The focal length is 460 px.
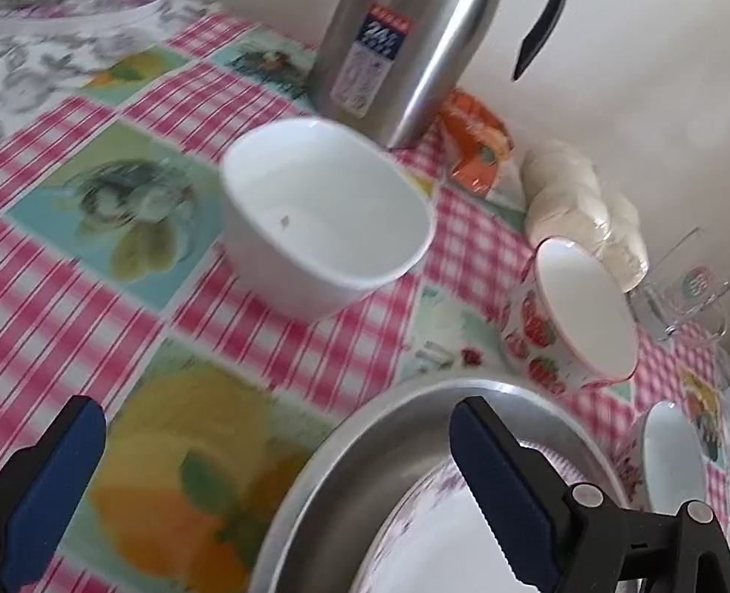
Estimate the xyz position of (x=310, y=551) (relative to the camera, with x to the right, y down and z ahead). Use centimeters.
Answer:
(-1.4, 8.2, 12.9)

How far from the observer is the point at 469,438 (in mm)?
104

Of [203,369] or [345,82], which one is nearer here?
[203,369]

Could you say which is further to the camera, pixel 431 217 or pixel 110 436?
pixel 431 217

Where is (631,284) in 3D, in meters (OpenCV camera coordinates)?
(0.277, -0.009, 0.412)

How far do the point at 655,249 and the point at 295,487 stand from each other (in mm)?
636

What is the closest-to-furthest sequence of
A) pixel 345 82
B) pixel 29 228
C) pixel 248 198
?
pixel 29 228
pixel 248 198
pixel 345 82

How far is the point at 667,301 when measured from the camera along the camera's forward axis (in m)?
0.439

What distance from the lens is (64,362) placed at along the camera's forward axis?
17.6 cm

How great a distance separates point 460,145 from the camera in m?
0.403

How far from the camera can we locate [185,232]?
0.248 meters

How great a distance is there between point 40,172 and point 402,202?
225 millimetres

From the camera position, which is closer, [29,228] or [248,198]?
[29,228]

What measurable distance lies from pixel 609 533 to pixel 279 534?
0.316 ft

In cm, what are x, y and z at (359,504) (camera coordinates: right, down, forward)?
(0.0, 7.2, 14.8)

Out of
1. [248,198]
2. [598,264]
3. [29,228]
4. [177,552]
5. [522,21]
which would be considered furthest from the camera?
[522,21]

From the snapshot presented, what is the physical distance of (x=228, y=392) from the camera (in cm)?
21.0

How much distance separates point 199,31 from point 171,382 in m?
0.373

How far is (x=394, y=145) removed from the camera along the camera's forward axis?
399 mm

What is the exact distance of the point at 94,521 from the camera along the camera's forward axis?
0.147 metres

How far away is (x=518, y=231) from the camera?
0.416m

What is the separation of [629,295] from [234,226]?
1.510 feet

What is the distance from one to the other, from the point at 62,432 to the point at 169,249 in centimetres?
17.6
